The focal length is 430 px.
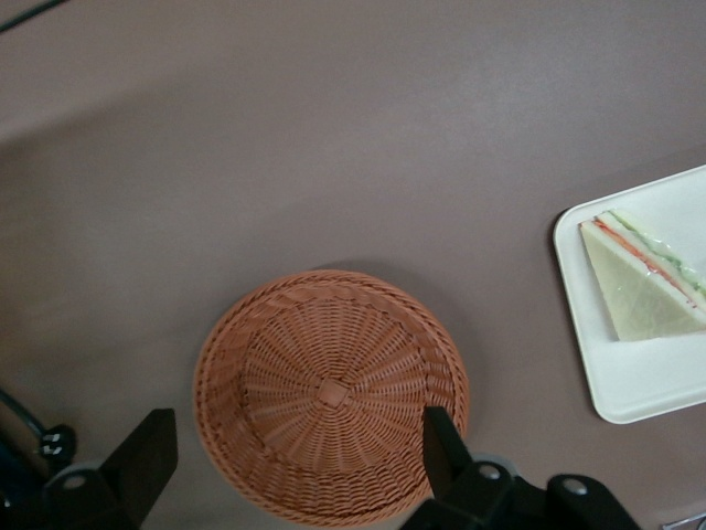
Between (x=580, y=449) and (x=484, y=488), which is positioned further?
(x=580, y=449)

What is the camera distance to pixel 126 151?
0.467 metres

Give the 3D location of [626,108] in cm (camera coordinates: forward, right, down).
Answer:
(44.8, 28.5, -17.1)

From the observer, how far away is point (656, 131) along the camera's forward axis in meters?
0.451

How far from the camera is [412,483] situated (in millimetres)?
477

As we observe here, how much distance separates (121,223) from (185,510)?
36.9 centimetres

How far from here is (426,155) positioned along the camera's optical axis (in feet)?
1.511

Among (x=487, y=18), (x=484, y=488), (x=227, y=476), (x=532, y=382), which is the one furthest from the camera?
(x=532, y=382)

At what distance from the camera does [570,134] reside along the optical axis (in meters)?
0.454

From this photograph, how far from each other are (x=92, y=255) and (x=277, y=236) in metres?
0.217

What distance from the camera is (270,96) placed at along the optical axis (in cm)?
45.4

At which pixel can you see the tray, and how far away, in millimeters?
(645, 381), 498 millimeters

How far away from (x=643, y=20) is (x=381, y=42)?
0.875ft

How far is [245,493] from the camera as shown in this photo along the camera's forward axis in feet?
1.554

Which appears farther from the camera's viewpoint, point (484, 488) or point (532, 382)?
point (532, 382)

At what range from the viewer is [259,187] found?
0.470 metres

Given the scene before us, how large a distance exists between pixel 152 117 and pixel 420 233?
318 mm

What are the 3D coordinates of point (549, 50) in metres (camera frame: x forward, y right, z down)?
(0.440, 0.201, -0.228)
